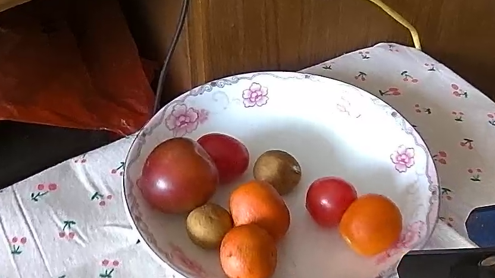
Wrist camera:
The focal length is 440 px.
<question>left or right: which way should the red bag at x=59, y=59 move to be centred horizontally in the shot? Return JSON.</question>
<answer>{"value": "right"}</answer>
<question>Does the dark red apple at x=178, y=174 appear to the left or to the right of the white flowered plate at x=334, y=126 in the frame? Return JSON.</question>
<answer>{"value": "left"}</answer>
<question>Taking the dark red apple as the reference, is the red bag at x=59, y=59 farther or closer from the camera's point of view? Return JSON.</question>
<answer>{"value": "farther"}</answer>
<question>Does the dark red apple have a width below 0.074 m? Return JSON.</question>
<answer>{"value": true}</answer>
